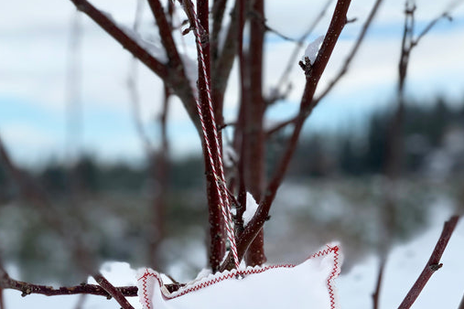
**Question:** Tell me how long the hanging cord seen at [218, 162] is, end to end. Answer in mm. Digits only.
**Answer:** 137

